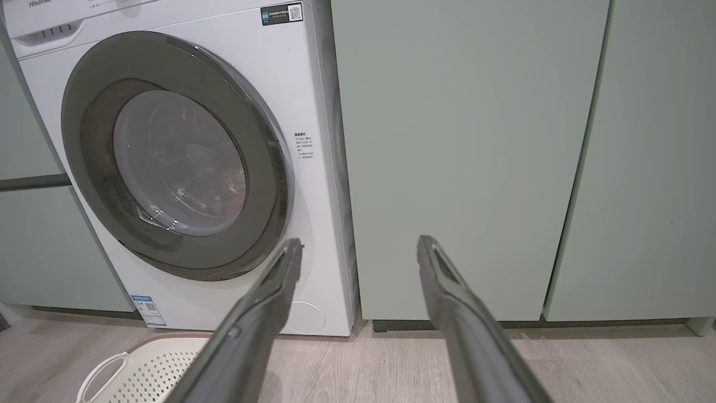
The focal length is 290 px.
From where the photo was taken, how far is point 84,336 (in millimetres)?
831

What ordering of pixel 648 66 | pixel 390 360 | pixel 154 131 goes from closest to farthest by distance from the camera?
pixel 648 66 → pixel 154 131 → pixel 390 360

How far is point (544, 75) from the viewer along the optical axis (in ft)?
1.462

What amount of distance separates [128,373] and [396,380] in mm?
563

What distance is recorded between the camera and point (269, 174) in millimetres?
520

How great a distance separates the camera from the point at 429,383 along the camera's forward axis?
60.7 centimetres

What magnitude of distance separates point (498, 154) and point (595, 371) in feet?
1.755

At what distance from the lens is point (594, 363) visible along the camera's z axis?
609mm

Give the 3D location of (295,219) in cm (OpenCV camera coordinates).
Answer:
(-12.9, 3.9, 58.4)

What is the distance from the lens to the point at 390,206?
21.93 inches

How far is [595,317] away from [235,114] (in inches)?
34.27

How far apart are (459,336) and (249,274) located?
26.35 inches

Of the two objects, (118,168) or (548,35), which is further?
(118,168)

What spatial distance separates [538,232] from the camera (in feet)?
1.809

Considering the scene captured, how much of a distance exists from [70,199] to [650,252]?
1288 mm

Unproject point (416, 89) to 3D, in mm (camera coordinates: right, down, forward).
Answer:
(99, -187, 470)

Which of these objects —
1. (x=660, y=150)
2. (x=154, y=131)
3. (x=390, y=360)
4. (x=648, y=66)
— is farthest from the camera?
(x=390, y=360)

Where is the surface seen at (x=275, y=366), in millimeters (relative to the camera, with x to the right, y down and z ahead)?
(-201, 403, 681)

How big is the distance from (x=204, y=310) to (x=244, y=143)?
496mm

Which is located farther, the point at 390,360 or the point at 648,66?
the point at 390,360

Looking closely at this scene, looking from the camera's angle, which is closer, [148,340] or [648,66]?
[648,66]

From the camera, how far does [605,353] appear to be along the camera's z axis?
0.626 metres

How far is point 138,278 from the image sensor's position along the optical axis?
2.353ft
